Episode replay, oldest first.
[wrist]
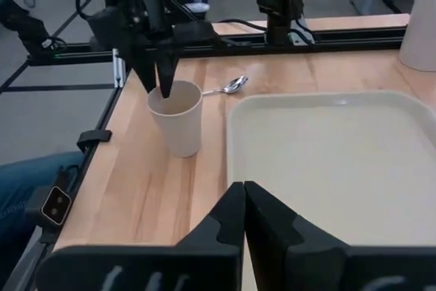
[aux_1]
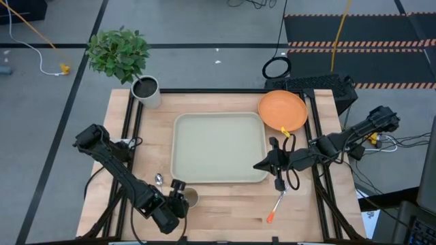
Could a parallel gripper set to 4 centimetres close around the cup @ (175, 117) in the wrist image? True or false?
false

